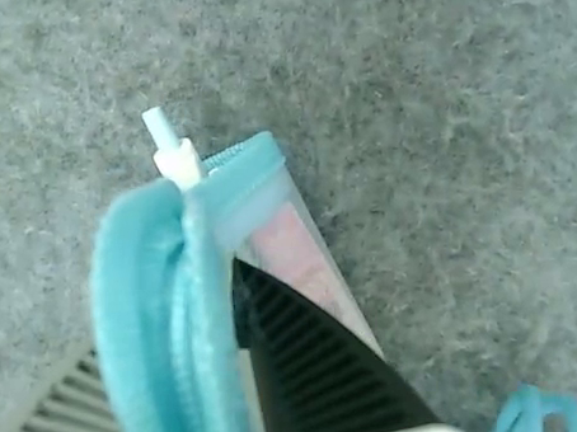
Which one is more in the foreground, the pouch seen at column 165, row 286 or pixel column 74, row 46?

pouch seen at column 165, row 286

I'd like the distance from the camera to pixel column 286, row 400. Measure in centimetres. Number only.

9.6

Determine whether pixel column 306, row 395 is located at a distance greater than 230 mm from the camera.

no

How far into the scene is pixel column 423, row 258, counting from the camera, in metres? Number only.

0.175

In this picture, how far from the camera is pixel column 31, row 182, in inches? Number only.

6.0

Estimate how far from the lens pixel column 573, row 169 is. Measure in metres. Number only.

0.175

